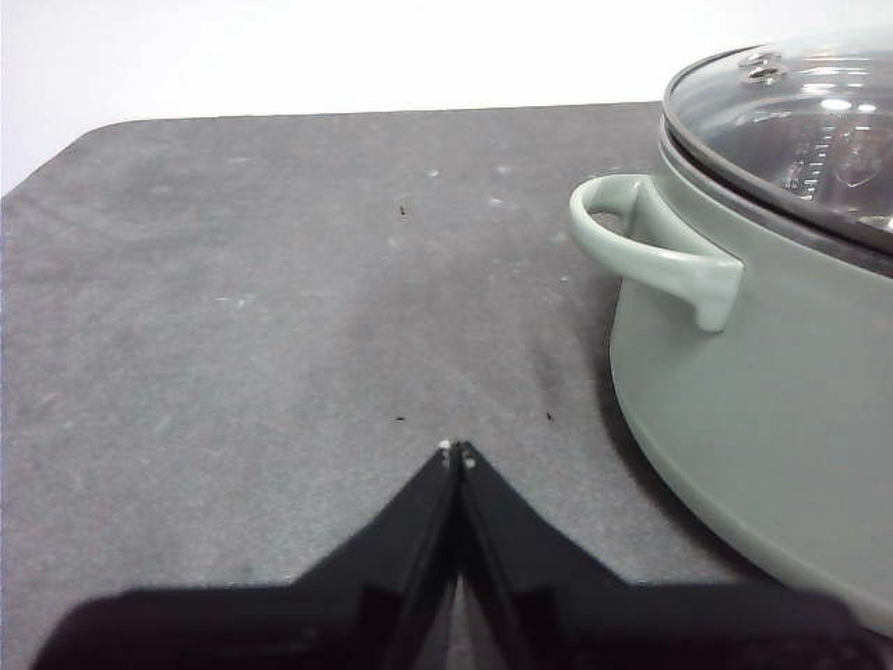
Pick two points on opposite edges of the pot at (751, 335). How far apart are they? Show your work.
Real size ≈ 19.7 cm
Edge pixels: (731, 52), (731, 543)
Size in the image = 543 - 52 = 491 px
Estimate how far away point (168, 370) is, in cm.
34.2
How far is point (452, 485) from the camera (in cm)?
10.9
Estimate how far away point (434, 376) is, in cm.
33.6
